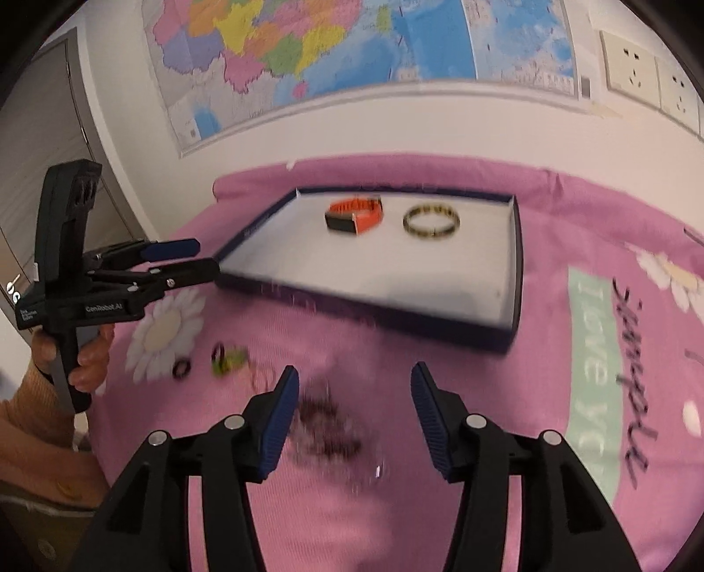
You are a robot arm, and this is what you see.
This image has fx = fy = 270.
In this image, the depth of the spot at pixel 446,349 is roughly 17.1 centimeters.
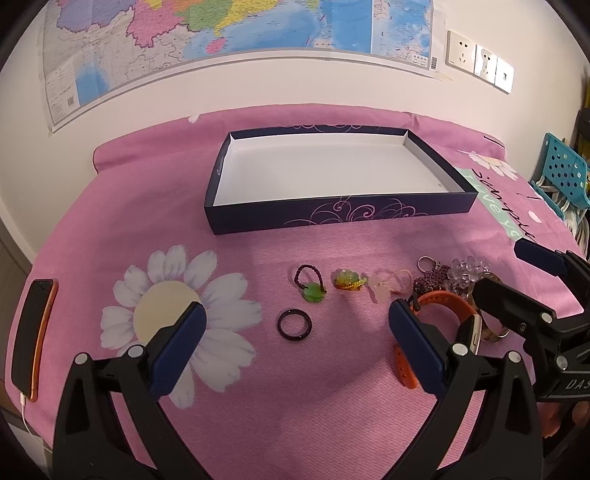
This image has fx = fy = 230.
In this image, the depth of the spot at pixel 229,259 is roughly 18.0 centimeters.
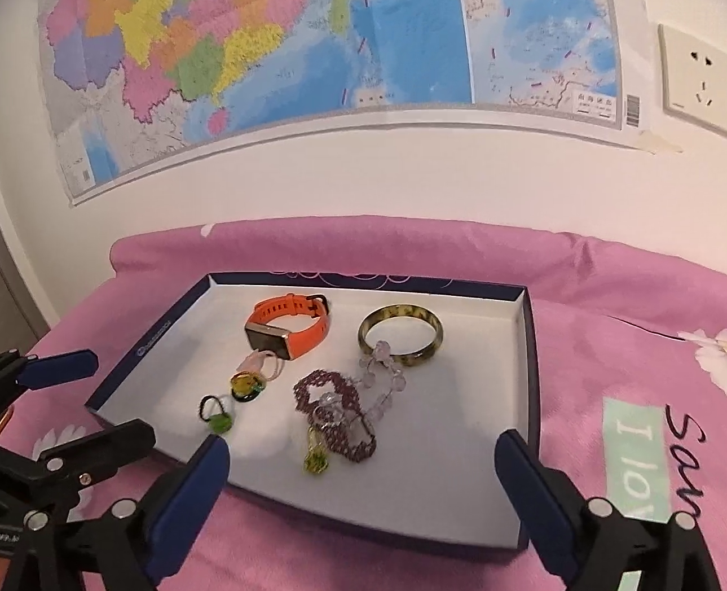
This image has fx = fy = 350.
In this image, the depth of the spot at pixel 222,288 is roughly 33.3 centimeters.
